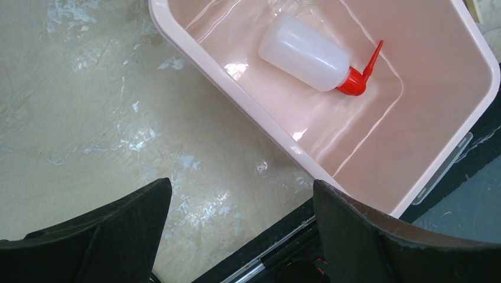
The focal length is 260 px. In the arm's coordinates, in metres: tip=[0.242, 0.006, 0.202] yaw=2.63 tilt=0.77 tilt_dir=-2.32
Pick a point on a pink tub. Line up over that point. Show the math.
Pink tub: at (371, 141)
Going straight down, the gripper lands at: (214, 147)
Offset right in the image ≈ 0.191 m
Offset up in the image ≈ 0.012 m
Image right, in the arm's axes = (cos(yaw), sin(yaw)) = (cos(2.63), sin(2.63)) = (-0.872, 0.490)
Image up, in the arm's axes = (-sin(yaw), cos(yaw)) = (-0.490, -0.872)
Move = offset right × image right + offset up × image up = 0.191 × (-0.872, 0.490) + 0.012 × (-0.490, -0.872) = (-0.172, 0.083) m
New position = tip + move = (0.242, 0.006) + (-0.172, 0.083) = (0.070, 0.089) m
Length of the move = √((-0.172)² + 0.083²) = 0.191 m
Lined up already (within 0.02 m)? 0.191 ≥ 0.02, so no
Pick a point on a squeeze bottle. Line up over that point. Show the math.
Squeeze bottle: at (296, 48)
Going straight down, the gripper lands at: (214, 147)
Offset right in the image ≈ 0.089 m
Offset up in the image ≈ 0.119 m
Image right, in the arm's axes = (cos(yaw), sin(yaw)) = (cos(2.63), sin(2.63)) = (-0.872, 0.490)
Image up, in the arm's axes = (-sin(yaw), cos(yaw)) = (-0.490, -0.872)
Move = offset right × image right + offset up × image up = 0.089 × (-0.872, 0.490) + 0.119 × (-0.490, -0.872) = (-0.136, -0.060) m
New position = tip + move = (0.242, 0.006) + (-0.136, -0.060) = (0.106, -0.054) m
Length of the move = √((-0.136)² + (-0.060)²) = 0.149 m
Lined up already (within 0.02 m)? 0.149 ≥ 0.02, so no
